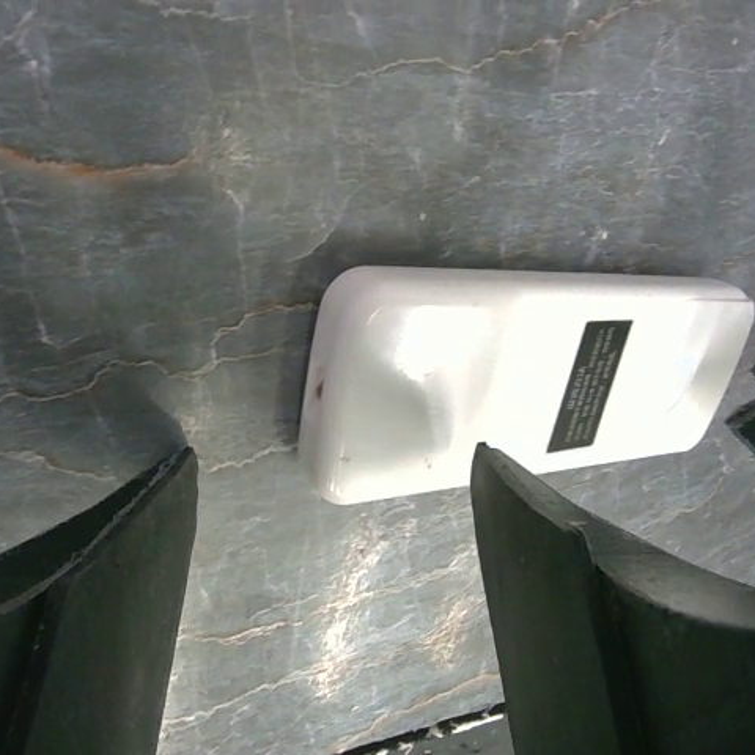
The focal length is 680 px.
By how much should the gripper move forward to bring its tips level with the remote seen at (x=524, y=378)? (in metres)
about 0.022 m
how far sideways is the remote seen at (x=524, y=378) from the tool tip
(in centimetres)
4.5 cm right
